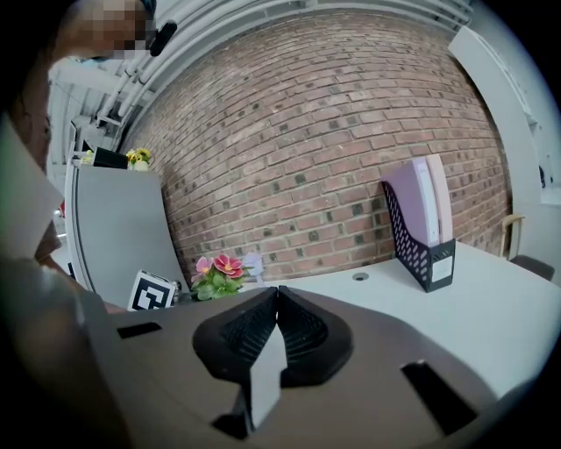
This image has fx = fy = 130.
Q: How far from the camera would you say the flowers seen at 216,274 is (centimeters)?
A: 22.0 centimetres
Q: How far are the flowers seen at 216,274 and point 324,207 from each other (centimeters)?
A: 43.2 centimetres
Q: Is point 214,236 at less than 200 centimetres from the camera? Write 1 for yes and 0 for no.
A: 1
